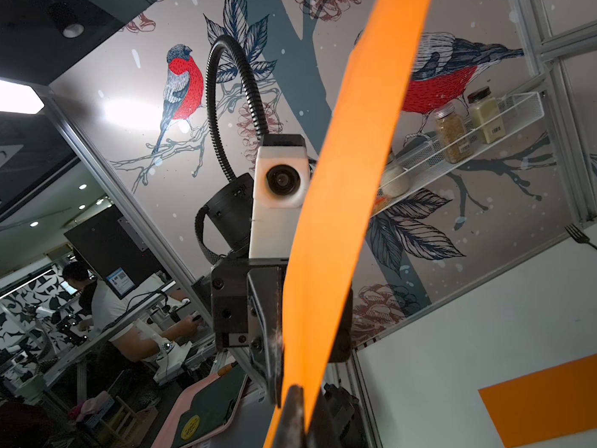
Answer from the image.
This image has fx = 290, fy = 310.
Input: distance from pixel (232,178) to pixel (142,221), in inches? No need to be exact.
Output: 23 in
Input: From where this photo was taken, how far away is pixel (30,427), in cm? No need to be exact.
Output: 197 cm
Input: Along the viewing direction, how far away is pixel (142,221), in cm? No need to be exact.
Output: 75 cm
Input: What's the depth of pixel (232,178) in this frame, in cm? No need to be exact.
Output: 29 cm
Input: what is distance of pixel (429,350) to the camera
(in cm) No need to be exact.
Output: 67 cm
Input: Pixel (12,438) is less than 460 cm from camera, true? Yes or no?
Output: yes
